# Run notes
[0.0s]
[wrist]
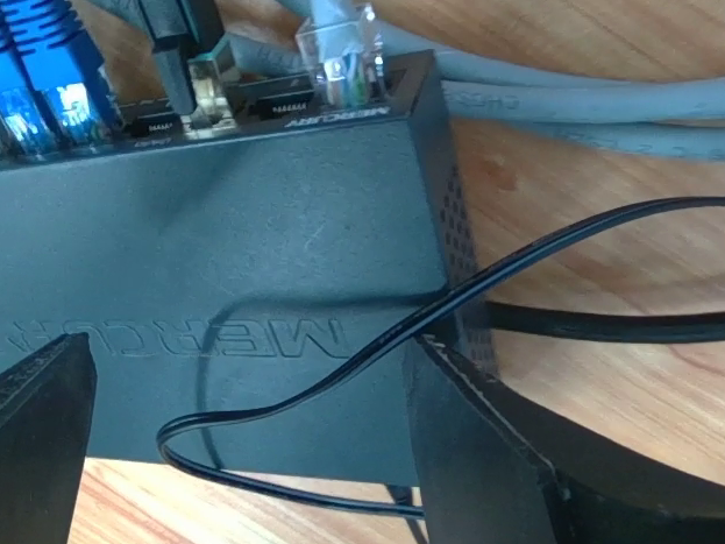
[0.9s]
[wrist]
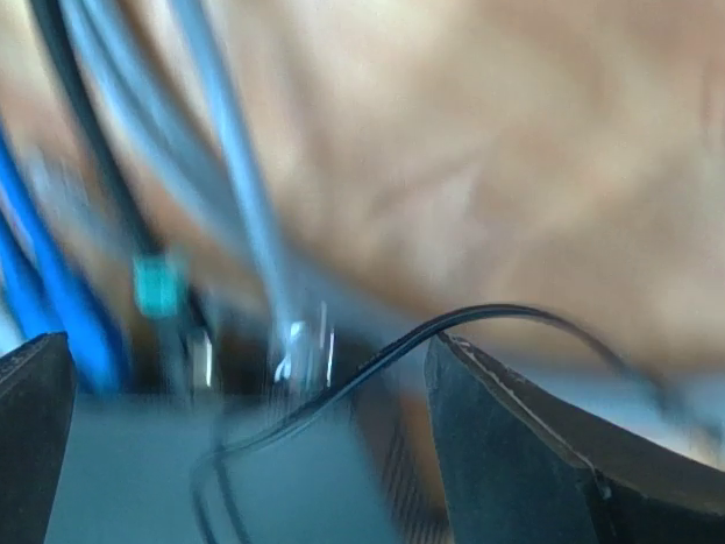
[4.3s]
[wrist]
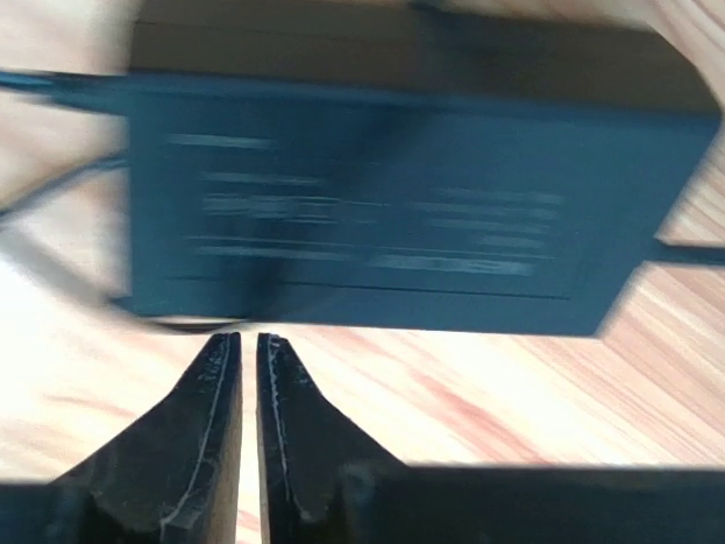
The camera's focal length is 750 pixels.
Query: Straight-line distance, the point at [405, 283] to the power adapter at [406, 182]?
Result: 2.4 centimetres
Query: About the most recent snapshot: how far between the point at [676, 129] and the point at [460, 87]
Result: 3.7 centimetres
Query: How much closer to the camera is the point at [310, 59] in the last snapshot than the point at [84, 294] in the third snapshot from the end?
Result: 4.2 centimetres
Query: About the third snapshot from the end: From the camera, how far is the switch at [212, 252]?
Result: 15.0 centimetres
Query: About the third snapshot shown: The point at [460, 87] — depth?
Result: 12.8 centimetres
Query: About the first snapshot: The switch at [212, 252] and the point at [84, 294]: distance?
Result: 4.0 centimetres
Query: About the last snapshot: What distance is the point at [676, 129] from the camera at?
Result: 13.4 centimetres
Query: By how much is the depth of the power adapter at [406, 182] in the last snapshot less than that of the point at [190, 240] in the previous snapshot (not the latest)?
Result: 6.6 centimetres
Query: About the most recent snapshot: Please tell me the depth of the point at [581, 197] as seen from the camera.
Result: 14.1 centimetres
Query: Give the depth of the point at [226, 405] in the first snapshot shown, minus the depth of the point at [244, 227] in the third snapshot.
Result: 4.1 centimetres
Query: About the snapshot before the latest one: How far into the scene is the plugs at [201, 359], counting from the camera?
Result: 20.9 centimetres
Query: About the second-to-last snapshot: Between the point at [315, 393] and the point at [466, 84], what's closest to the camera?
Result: the point at [466, 84]
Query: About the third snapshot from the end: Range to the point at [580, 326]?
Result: 17.6 centimetres
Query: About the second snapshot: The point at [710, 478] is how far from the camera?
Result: 8.3 centimetres
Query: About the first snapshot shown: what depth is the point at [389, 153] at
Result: 12.7 centimetres
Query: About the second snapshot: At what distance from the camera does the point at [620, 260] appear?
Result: 17.5 centimetres
